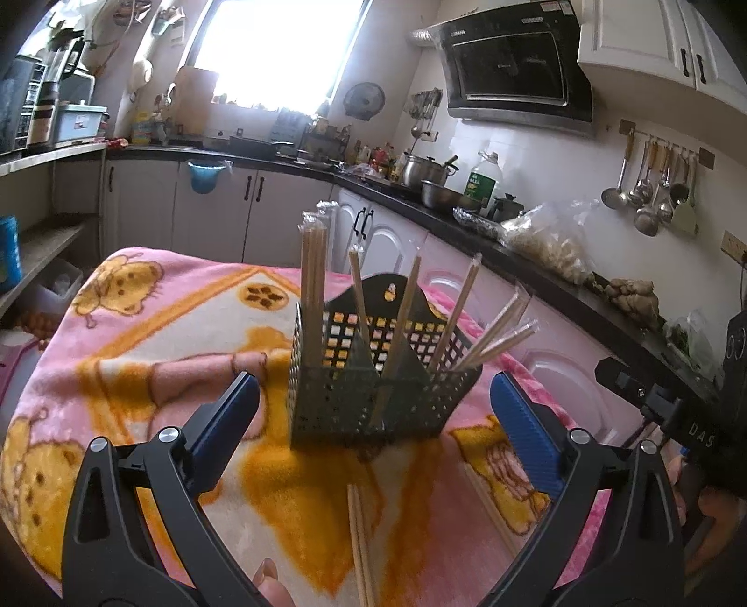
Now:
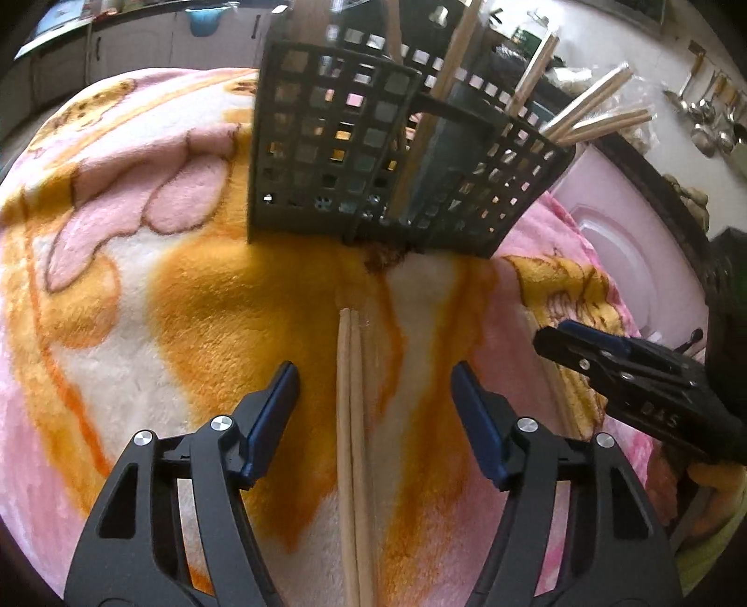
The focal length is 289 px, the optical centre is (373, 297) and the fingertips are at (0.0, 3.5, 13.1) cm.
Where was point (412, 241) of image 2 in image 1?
[385, 438]
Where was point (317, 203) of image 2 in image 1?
[328, 427]
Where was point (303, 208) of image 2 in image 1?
[320, 430]
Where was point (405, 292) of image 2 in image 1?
[383, 471]
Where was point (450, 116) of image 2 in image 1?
[397, 383]
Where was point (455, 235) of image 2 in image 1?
[413, 429]
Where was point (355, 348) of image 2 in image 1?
[357, 503]
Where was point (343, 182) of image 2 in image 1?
[341, 419]
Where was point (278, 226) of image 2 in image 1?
[307, 439]
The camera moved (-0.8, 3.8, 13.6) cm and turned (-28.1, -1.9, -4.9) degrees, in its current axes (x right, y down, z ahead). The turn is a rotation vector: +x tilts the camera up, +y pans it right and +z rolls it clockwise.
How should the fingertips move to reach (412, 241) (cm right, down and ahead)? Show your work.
Same point in image 1: (385, 438)
Lens distortion: too large to triangulate
Estimated depth ≈ 17.9 cm
Right of the camera = (x - centre x) · depth / focal length = (412 - 373) · 17.9 / 289 = 2.4 cm
Down from the camera = (y - centre y) · depth / focal length = (241 - 297) · 17.9 / 289 = -3.5 cm
Offset = (right, down, depth) - fingertips = (2.4, -3.5, 17.9) - (0.0, 3.5, 13.1) = (2.4, -7.0, 4.8) cm
Is that point where the fingertips would close? no
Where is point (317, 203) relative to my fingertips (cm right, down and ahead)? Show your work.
Same point in image 1: (328, 427)
Lens distortion: too large to triangulate
Estimated depth ≈ 14.4 cm
Right of the camera ≈ -2.9 cm
Down from the camera ≈ -4.9 cm
Offset = (right, down, depth) - fingertips = (-2.9, -4.9, 14.4) - (0.0, 3.5, 13.1) = (-2.9, -8.4, 1.3) cm
Is that point where the fingertips would close? no
